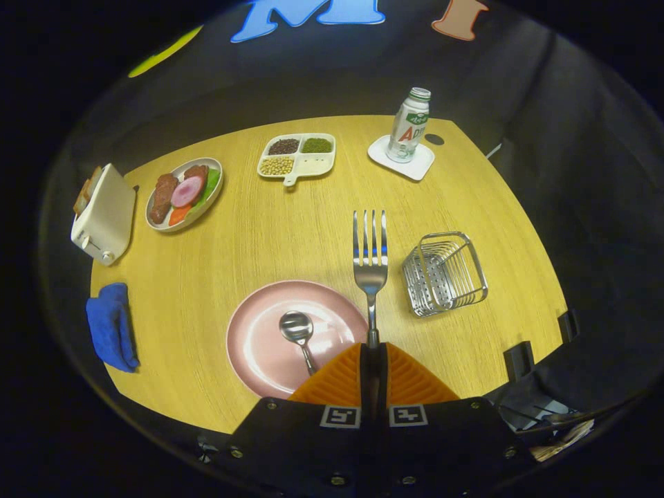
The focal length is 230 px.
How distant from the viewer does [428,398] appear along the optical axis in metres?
0.068

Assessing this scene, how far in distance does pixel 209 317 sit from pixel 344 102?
2.130 feet

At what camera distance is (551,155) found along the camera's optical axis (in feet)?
1.303

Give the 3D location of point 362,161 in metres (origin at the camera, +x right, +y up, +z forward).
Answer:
(0.058, 0.218, 0.455)

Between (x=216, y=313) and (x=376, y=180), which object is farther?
(x=376, y=180)

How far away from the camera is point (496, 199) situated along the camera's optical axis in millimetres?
405

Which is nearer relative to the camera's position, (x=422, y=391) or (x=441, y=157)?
(x=422, y=391)

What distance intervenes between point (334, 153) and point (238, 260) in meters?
0.309

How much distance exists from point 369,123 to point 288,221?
431 millimetres

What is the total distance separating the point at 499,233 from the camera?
359 mm

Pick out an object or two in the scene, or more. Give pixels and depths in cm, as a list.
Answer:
- spoon (297, 335): 27.4 cm
- shiny fork (371, 276): 14.4 cm
- plate (259, 346): 27.0 cm

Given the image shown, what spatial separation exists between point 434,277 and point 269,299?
240 millimetres

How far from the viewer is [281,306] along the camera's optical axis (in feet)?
0.969

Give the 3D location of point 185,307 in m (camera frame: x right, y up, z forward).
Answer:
(-0.247, -0.103, 0.305)

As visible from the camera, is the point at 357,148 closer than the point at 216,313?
No

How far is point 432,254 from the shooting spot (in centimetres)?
32.4

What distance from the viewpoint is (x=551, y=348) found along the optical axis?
234mm

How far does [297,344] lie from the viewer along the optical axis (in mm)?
274
